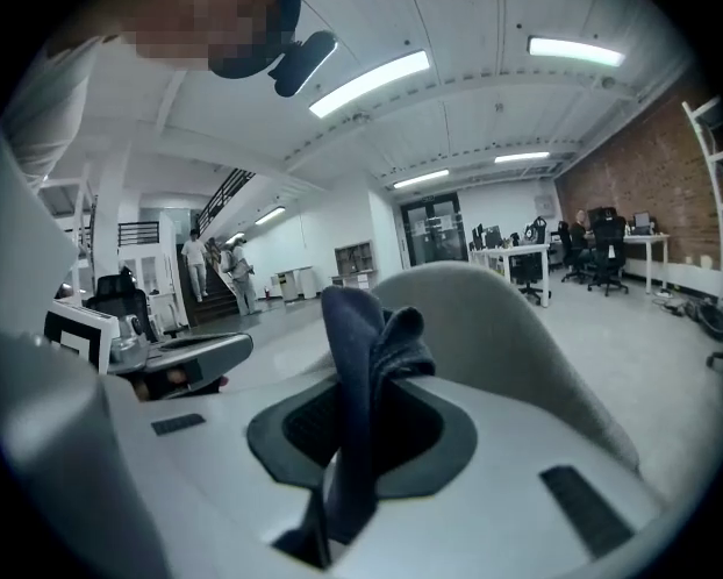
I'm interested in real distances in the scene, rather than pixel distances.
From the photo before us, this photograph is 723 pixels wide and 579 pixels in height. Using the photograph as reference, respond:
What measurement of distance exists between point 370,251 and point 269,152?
2533 millimetres

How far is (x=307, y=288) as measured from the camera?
4.067 meters

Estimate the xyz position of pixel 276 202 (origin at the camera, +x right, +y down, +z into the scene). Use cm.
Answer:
(-224.9, -225.6, 403.4)

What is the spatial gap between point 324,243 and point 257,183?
201.1 cm

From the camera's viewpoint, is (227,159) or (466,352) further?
(227,159)

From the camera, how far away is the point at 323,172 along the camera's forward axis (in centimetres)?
319.8

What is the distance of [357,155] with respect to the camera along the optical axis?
2.777m

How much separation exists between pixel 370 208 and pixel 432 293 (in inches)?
135.93

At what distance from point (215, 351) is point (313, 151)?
309.0cm

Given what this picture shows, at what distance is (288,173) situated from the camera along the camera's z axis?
2677mm

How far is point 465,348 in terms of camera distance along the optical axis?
0.766 ft

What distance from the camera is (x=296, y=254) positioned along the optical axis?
444.0 cm

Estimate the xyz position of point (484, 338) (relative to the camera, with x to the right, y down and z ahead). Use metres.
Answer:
(0.174, 0.072, 0.215)

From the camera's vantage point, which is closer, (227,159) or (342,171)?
(227,159)

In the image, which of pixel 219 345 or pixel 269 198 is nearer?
pixel 219 345

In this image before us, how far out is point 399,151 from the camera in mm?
2780

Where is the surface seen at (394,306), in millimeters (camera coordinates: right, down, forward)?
(59, 30, 309)

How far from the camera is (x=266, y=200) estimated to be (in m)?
3.738

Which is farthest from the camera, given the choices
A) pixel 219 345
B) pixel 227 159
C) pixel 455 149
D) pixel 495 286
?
pixel 455 149

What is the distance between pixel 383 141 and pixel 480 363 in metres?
3.457

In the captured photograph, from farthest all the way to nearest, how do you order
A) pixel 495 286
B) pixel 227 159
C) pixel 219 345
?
pixel 227 159, pixel 495 286, pixel 219 345

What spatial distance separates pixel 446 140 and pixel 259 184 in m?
3.792

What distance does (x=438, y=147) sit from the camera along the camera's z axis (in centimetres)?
265.0
